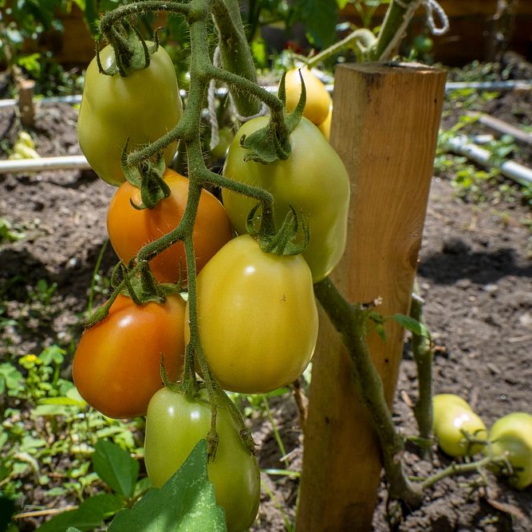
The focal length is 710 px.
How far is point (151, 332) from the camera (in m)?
0.312
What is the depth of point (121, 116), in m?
0.322
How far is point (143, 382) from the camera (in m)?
0.320
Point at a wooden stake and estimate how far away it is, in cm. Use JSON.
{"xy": [26, 103], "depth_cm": 136.2}
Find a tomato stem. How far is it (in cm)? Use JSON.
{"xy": [369, 386], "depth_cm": 45.0}
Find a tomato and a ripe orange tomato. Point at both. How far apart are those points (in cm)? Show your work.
Tomato: at (297, 190), depth ≈ 30.2 cm
Ripe orange tomato: at (163, 222), depth ≈ 31.3 cm
Difference across the image ≈ 5.9 cm
Depth difference = 31.3 − 30.2 = 1.1 cm
Straight-line distance = √(difference across the image² + depth difference²) = √(5.9² + 1.1²) = 6.0 cm
